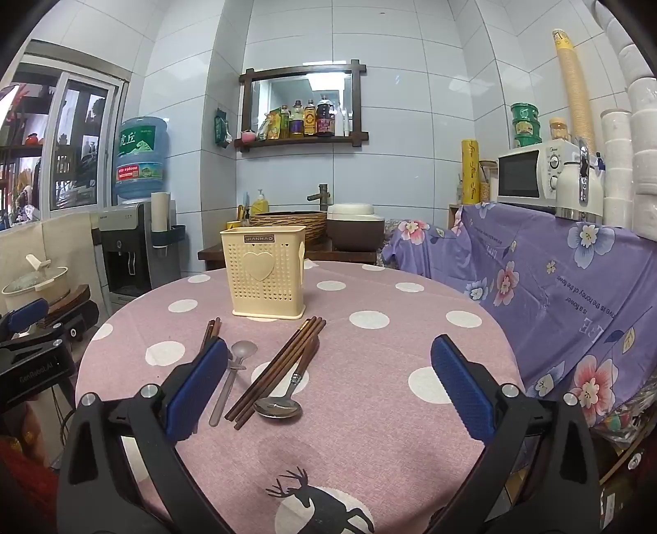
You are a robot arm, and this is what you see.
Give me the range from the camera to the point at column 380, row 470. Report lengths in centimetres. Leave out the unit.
15.3
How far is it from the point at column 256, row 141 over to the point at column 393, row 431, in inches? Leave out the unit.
57.3
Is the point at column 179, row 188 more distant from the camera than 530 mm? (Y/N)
Y
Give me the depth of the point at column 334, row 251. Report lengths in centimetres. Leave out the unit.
100.5
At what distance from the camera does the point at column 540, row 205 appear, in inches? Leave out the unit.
25.6
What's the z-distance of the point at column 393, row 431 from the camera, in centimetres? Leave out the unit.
19.6
